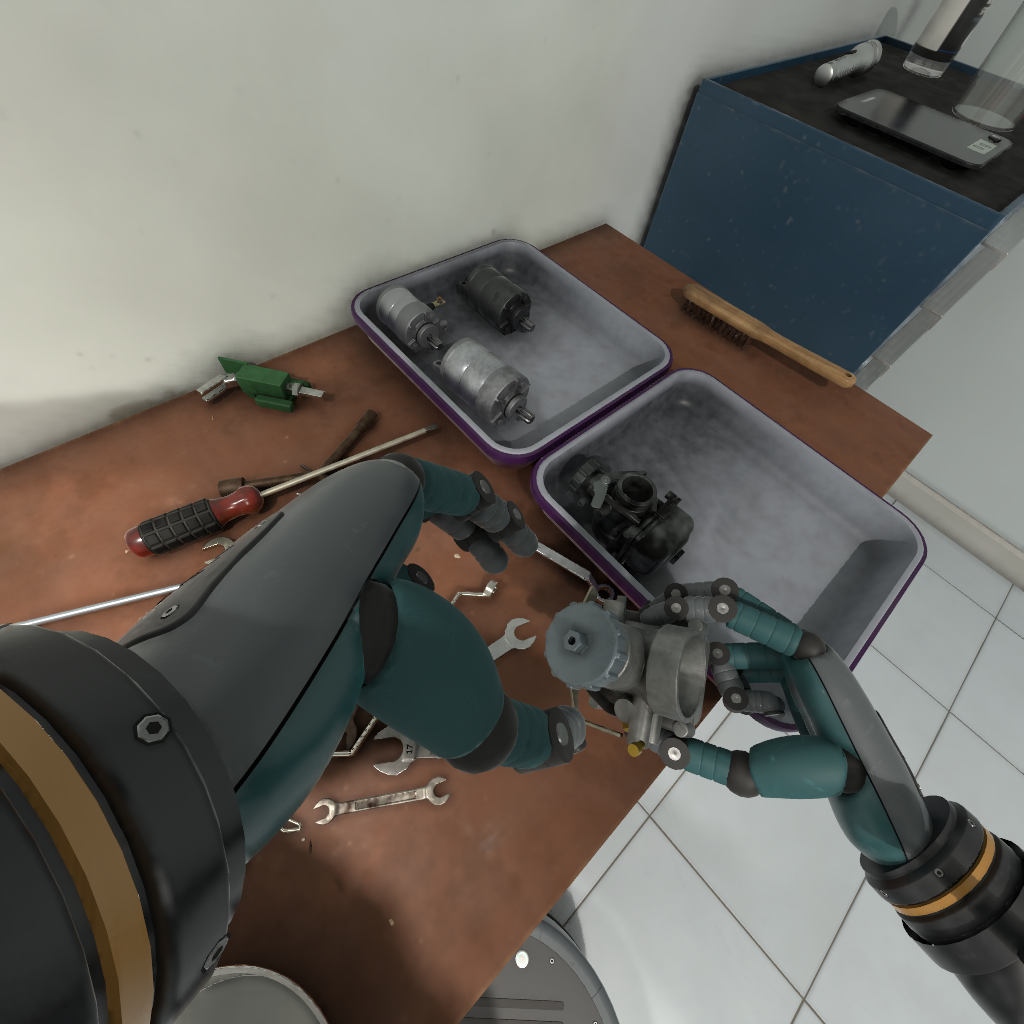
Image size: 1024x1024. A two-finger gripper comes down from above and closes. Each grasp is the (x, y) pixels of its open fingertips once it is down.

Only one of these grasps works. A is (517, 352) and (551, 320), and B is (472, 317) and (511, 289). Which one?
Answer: B

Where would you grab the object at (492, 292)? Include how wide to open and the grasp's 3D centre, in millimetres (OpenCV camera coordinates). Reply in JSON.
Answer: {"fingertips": [[483, 319], [537, 310]], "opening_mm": 78, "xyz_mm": [-1, -264, 605]}

